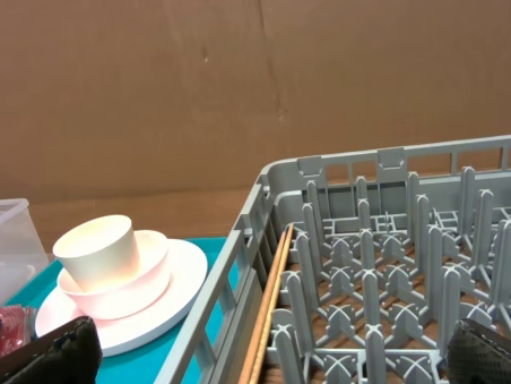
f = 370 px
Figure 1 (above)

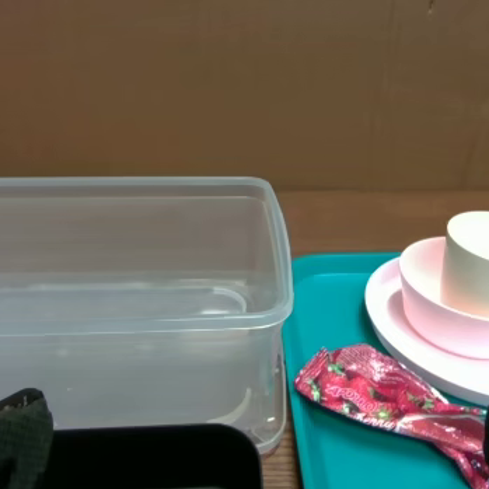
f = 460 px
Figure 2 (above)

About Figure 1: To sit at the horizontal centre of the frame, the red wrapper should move right.
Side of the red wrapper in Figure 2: right.
